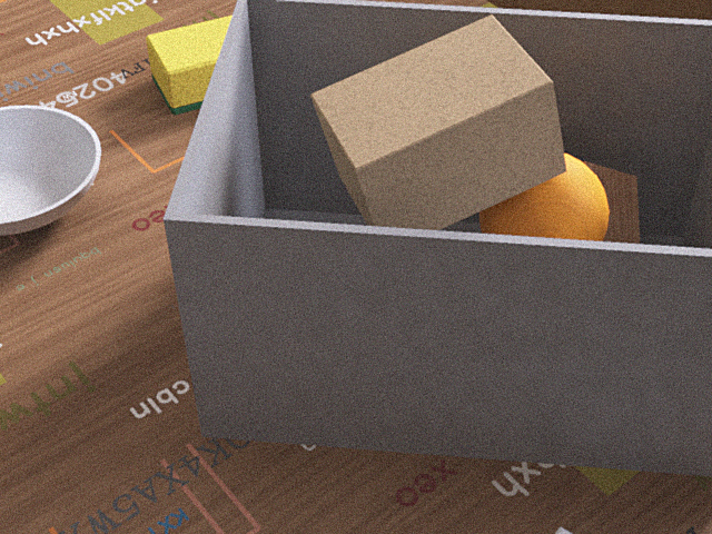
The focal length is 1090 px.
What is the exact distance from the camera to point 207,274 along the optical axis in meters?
0.532

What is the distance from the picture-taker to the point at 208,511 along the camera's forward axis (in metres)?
0.594

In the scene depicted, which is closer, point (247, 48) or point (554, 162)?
point (554, 162)

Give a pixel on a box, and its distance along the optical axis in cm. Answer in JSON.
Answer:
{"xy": [443, 129], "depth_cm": 52.0}

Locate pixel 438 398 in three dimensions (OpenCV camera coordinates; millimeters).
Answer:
(45, 71, 582)

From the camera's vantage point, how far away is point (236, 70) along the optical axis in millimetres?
630

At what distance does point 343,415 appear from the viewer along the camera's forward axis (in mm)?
601

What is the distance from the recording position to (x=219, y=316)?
1.815 ft

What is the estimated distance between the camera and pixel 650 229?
0.740 metres

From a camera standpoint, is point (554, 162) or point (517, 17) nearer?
point (554, 162)

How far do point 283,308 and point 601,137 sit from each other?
263mm

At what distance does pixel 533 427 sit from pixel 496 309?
96 mm

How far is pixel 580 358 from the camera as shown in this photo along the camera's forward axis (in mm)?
548

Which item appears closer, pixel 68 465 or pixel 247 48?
pixel 68 465

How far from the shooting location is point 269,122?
27.94 inches

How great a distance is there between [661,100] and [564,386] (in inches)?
8.22

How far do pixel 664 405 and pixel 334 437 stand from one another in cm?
18.3

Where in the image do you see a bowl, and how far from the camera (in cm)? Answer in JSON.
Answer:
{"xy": [7, 169], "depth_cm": 79.3}

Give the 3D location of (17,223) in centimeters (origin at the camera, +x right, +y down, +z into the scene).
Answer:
(-22.0, -2.9, 71.1)
